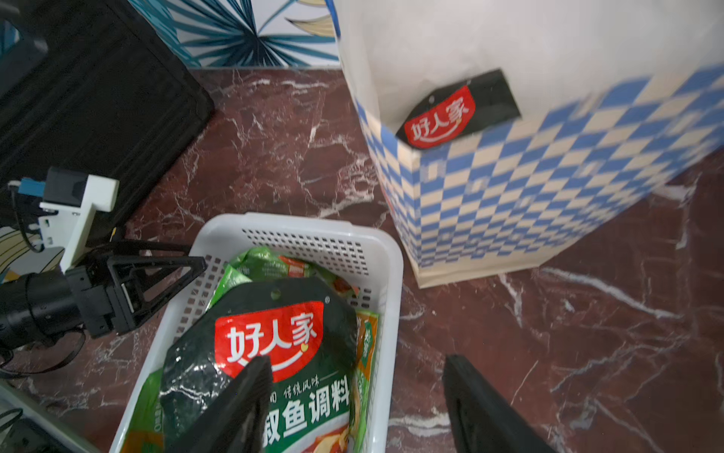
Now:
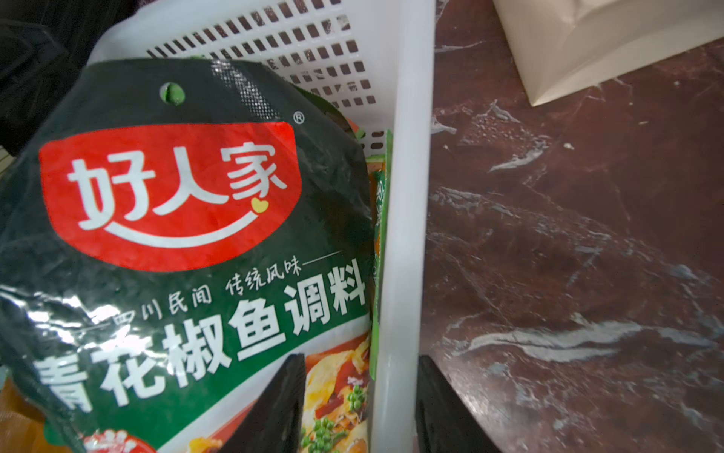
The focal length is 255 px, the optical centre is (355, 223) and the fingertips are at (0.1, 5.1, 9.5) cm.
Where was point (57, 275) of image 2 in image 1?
[211, 385]
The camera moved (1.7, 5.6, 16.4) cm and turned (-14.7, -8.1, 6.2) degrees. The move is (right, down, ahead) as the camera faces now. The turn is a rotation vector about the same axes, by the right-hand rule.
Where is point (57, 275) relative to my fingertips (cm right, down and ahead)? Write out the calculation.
Same point in image 1: (211, 385)
Lens distortion: small
With the camera's turn undone = (211, 385) rotated by (14.7, 8.1, -6.2) degrees = (280, 308)
Shift in x = 280 - 57 = 223 px
Pixels from centre = 280 - 355 = -75 px
Depth = (focal length * move right - pixels from centre * move ahead) / shift = (255 * 1.7 - (-75) * 16.4) / 223 = (433.5 - (-1230)) / 223 = 1663.5 / 223 = 7.5 cm
Right of the camera = (x - centre x) * depth / focal length = (57 - 355) * 7.5 / 255 = -8.8 cm
Down from the camera = (y - centre y) * depth / focal length = (275 - 223) * 7.5 / 255 = 1.5 cm
Offset = (right, down, depth) - fingertips = (-8.8, 1.5, 7.5) - (0.1, 5.1, 9.5) = (-8.9, -3.6, -2.0) cm
Between the fingers? no
